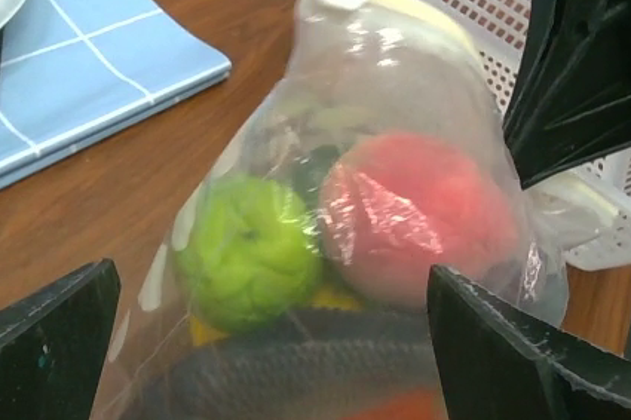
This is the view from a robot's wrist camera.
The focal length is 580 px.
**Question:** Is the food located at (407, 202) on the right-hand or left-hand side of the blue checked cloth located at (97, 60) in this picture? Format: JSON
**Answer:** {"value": "right"}

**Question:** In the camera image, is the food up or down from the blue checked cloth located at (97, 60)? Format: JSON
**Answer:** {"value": "down"}

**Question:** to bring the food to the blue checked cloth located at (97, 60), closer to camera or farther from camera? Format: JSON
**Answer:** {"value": "farther"}

